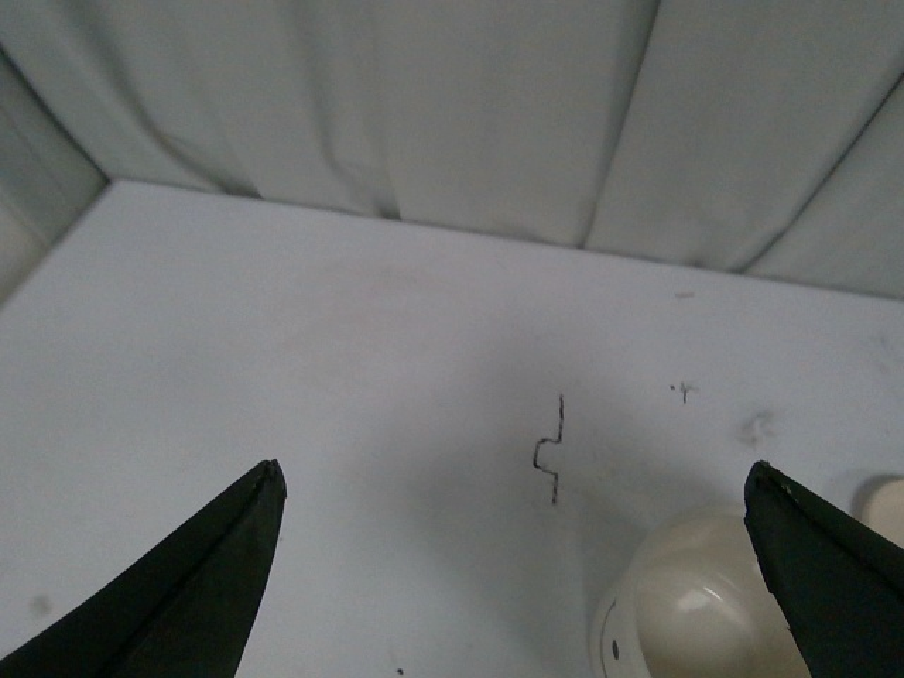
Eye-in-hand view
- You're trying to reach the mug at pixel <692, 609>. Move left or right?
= right
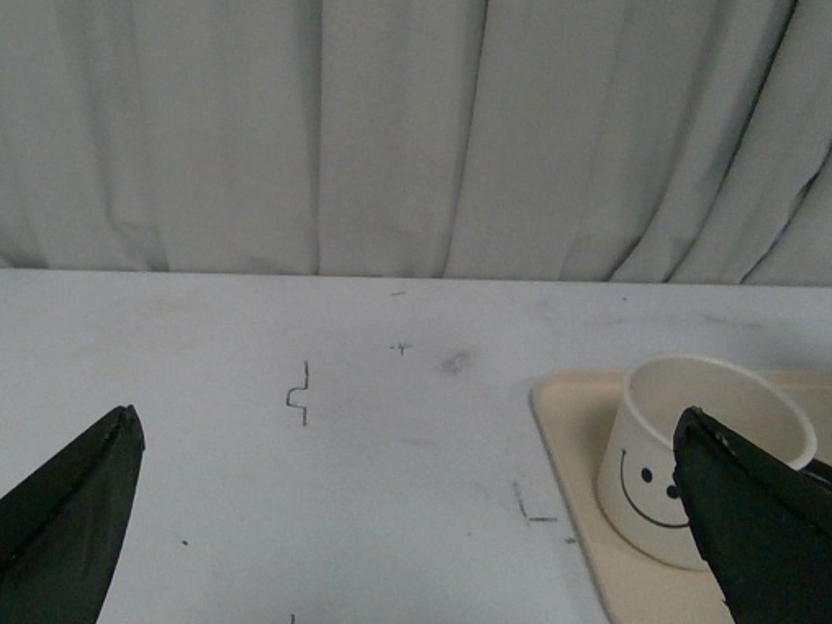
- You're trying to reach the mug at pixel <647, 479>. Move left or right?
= right
